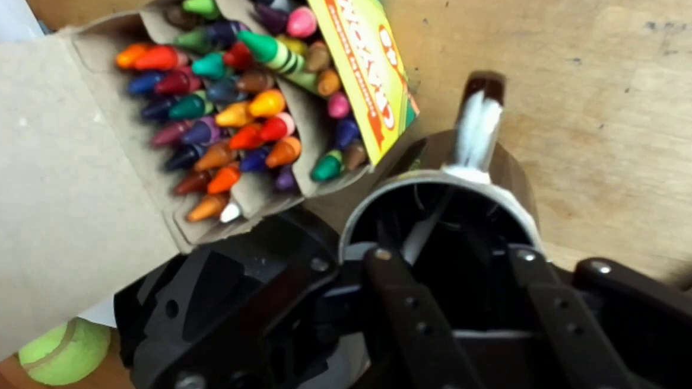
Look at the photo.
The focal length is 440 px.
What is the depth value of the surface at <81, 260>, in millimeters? 122 millimeters
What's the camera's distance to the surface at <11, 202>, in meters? 0.112 meters
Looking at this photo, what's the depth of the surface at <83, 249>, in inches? 4.8 inches
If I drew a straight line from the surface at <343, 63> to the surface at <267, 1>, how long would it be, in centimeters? 3.1 centimeters
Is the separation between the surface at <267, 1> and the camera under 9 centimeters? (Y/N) N
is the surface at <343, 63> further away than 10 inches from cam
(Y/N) N
